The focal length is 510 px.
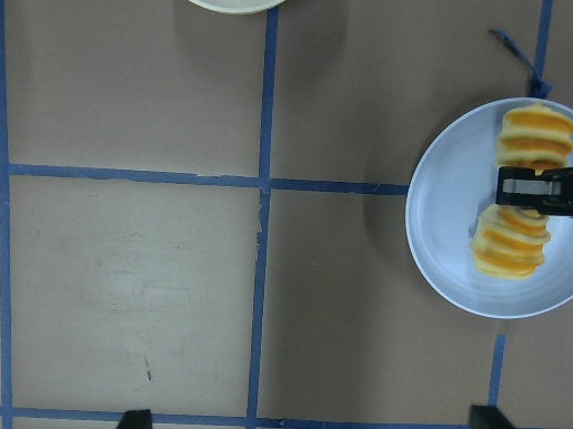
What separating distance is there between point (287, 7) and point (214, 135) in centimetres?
13.1

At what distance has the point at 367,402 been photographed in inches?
20.28

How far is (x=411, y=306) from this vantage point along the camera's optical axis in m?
0.506

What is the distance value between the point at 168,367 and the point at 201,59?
296 mm

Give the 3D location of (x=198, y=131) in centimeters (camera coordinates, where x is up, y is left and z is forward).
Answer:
(7.7, 8.1, 47.5)

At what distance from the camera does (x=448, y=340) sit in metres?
0.512

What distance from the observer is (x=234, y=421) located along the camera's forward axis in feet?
1.671

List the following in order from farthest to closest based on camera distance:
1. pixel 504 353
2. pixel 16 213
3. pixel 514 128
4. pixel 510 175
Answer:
1. pixel 504 353
2. pixel 16 213
3. pixel 514 128
4. pixel 510 175

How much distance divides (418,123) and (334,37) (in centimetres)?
11.0

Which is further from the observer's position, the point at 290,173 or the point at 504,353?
the point at 504,353

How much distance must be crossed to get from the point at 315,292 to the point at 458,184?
0.551 feet

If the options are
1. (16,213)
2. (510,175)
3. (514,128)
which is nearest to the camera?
(510,175)

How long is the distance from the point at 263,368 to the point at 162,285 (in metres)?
0.129

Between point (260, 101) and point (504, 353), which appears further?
point (504, 353)

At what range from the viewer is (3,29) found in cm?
45.5

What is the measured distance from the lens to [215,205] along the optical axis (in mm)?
484

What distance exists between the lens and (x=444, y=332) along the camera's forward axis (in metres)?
0.511

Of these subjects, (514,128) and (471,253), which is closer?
(514,128)

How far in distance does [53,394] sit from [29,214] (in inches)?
7.09

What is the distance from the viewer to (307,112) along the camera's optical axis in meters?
0.479

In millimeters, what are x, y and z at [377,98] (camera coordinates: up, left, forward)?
(107, -83, 481)

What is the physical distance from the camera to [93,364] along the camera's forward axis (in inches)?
19.49

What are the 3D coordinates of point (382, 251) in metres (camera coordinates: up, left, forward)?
(-0.035, -0.092, 0.498)
